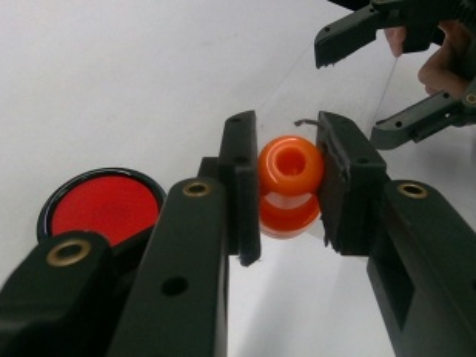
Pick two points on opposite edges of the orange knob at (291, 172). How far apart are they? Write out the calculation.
True span ≈ 3.2 cm
Edge pixels: (291, 136), (291, 236)
Span in the image = 236 - 136 = 100 px
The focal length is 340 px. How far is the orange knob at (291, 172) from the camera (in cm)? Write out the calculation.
Depth = focal length × true span / span in the image = 340 × 3.2 / 100 = 10.9 cm
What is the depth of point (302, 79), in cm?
32.3
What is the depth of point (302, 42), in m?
0.364
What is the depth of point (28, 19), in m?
0.293
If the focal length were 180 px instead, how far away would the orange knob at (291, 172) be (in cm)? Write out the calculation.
Depth = focal length × true span / span in the image = 180 × 3.2 / 100 = 5.8 cm
